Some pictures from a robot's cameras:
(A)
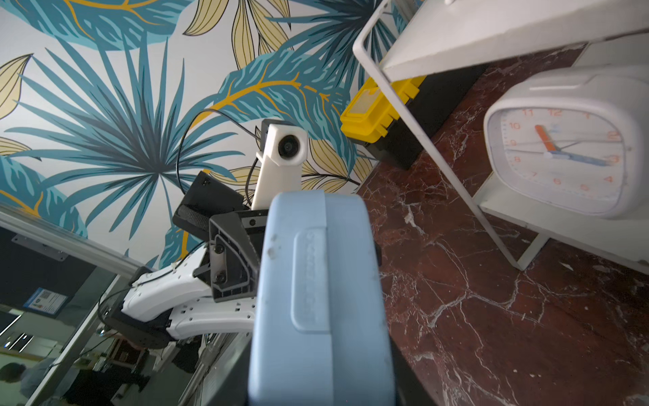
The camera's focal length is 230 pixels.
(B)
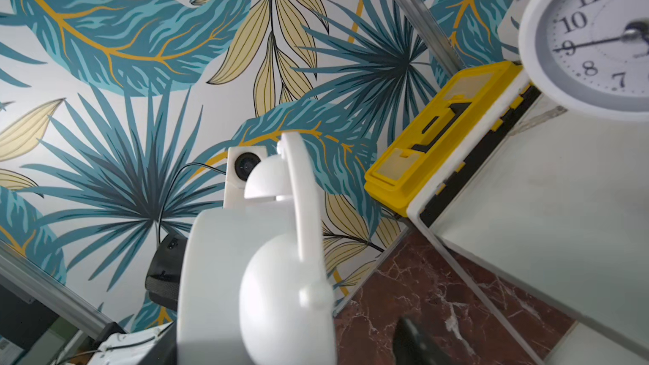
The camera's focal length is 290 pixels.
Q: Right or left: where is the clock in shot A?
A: right
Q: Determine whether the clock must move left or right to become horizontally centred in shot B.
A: left
